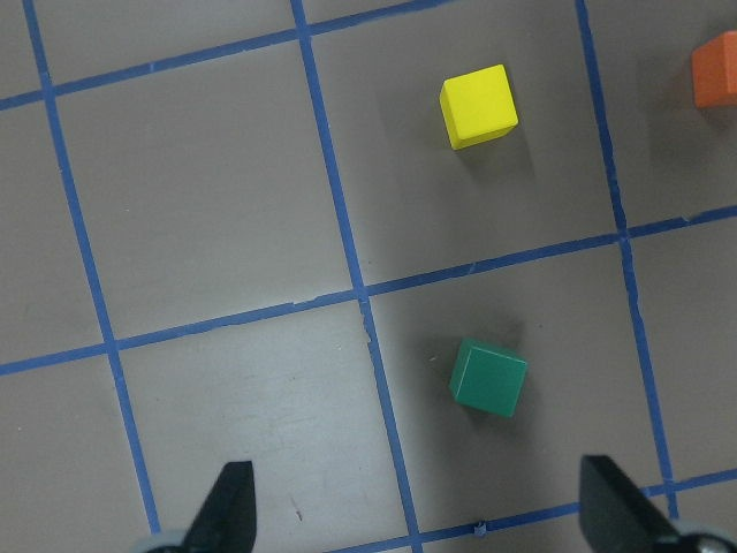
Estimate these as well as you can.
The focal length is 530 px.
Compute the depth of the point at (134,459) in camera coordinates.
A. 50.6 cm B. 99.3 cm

A.

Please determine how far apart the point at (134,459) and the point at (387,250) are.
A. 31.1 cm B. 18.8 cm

A.

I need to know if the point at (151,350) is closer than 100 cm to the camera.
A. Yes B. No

A.

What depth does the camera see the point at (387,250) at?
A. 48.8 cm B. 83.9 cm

A.

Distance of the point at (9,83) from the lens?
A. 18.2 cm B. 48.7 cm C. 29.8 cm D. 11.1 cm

B.

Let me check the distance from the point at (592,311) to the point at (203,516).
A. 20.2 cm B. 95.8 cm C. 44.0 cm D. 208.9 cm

C.

